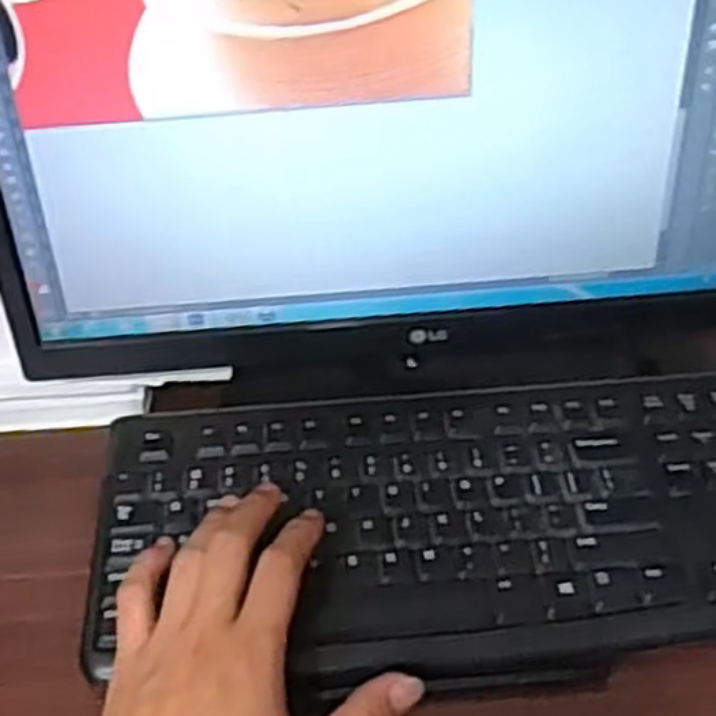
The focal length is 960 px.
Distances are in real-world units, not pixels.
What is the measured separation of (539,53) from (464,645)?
0.286 meters

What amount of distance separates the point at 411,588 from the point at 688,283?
0.707 feet

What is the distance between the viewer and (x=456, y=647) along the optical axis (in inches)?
18.76

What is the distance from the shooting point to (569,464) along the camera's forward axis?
0.532 metres

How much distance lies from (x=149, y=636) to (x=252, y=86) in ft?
0.823

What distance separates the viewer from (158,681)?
16.67 inches

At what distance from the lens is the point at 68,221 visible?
1.529ft

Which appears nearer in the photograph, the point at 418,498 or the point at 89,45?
the point at 89,45

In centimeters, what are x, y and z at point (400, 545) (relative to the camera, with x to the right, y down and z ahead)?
(2.1, 9.2, 50.4)

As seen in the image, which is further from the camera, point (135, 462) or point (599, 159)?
point (135, 462)

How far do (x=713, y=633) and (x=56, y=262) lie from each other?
36.5 centimetres

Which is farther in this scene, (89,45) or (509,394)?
(509,394)

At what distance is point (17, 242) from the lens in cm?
46.8

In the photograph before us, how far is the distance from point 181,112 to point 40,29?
71mm

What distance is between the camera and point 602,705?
46.6 cm

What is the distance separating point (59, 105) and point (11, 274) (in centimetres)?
10.0

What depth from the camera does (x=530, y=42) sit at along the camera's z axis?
1.501 feet

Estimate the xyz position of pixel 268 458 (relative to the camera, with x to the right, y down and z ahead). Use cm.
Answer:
(-4.9, 5.3, 53.8)

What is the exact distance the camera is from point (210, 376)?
557 millimetres

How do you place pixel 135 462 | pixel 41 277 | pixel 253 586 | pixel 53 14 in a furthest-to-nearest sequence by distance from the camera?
pixel 135 462 → pixel 41 277 → pixel 253 586 → pixel 53 14

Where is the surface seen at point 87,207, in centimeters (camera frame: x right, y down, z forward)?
(-13.3, -7.5, 46.4)

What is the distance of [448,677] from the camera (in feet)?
1.544

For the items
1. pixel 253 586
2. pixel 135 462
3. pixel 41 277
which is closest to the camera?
pixel 253 586
